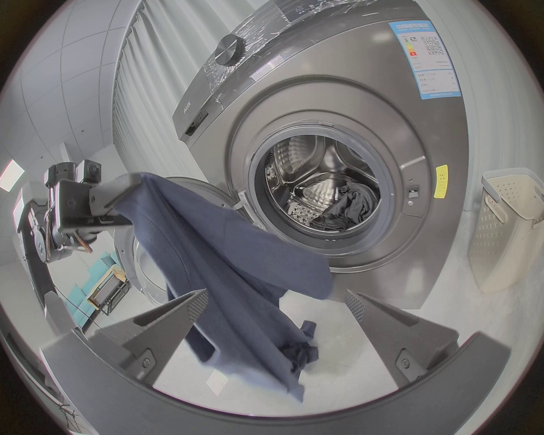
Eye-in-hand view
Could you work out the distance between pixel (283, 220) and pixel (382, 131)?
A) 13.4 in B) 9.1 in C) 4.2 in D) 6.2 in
A

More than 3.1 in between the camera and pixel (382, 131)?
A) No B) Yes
B

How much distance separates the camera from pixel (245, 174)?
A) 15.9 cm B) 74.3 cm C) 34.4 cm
C

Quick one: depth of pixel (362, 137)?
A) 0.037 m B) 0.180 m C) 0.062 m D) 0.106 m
B

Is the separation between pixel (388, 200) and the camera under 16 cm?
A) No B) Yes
A

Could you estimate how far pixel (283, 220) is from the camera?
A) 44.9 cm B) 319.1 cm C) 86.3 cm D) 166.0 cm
A

